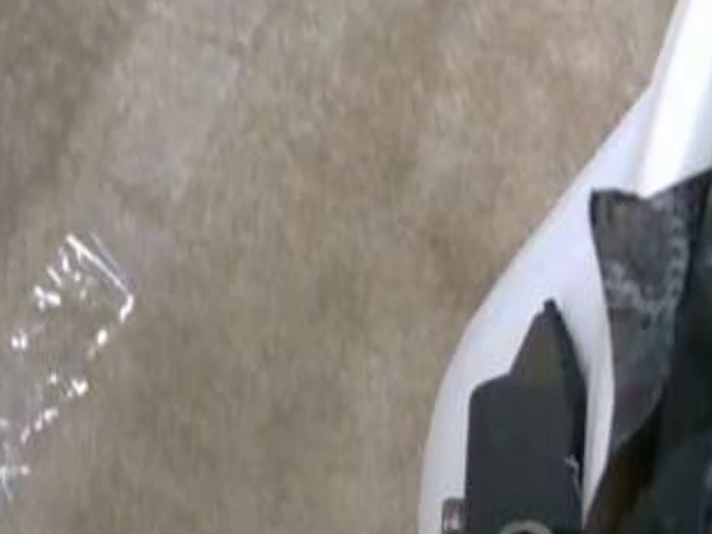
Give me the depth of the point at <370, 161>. Approximately 585 mm.
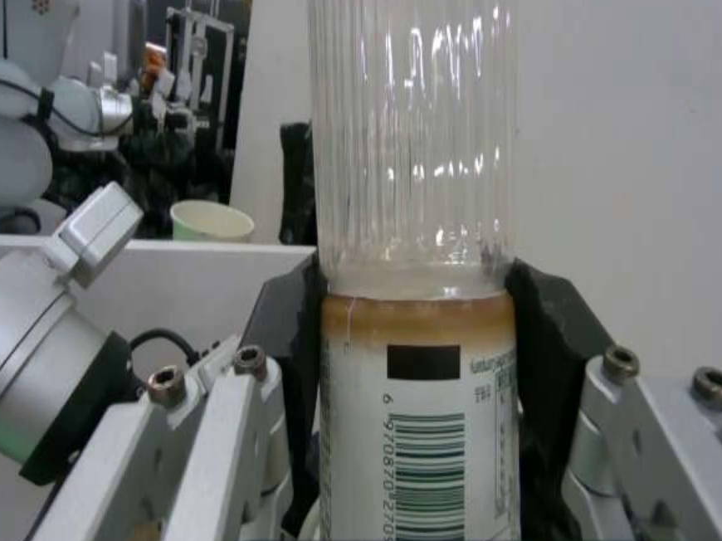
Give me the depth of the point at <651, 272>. Approximately 636 mm.
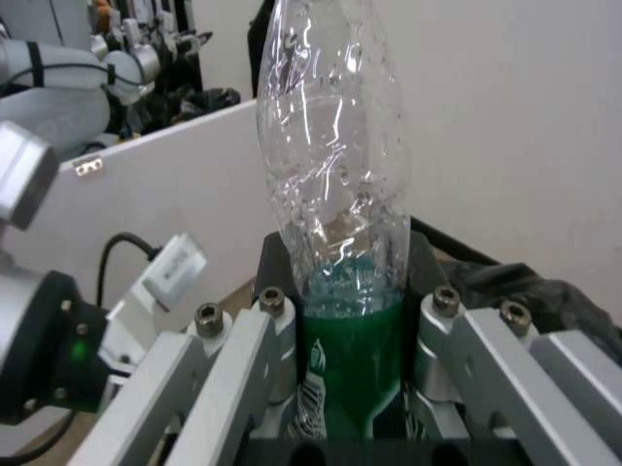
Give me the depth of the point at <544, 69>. Approximately 776 mm.
